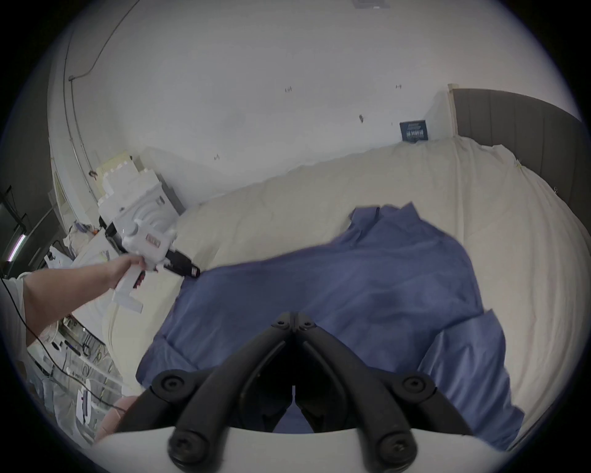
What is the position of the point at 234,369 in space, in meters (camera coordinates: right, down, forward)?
(-0.023, 0.050, 0.051)

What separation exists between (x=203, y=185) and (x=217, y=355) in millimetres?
1346

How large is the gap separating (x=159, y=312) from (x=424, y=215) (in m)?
0.716

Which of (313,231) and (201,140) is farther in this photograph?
(201,140)

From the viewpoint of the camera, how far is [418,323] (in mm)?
173

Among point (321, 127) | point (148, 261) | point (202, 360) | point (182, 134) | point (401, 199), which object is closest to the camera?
point (202, 360)

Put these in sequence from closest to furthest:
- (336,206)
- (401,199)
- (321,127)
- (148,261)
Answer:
(148,261) → (401,199) → (336,206) → (321,127)

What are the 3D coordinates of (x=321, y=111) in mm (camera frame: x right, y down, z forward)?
(143, -702, 810)

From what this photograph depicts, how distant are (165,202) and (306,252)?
1455 mm

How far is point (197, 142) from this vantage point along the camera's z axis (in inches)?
40.50

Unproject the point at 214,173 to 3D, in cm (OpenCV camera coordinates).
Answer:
(-61.5, -47.9, 117.2)

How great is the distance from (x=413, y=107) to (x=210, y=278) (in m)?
1.246

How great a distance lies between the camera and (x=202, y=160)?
3.674 feet

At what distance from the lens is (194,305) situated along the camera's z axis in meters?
0.337

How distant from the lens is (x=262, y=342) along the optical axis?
7.1cm

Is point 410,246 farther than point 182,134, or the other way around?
point 182,134

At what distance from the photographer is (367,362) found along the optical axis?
0.167 m

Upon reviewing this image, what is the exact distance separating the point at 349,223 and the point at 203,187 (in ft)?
4.266

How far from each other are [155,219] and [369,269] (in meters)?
1.505

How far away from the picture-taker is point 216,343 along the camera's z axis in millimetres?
251

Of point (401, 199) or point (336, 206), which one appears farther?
point (336, 206)

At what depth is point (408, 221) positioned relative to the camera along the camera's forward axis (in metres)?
0.293

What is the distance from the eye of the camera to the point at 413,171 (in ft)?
1.514
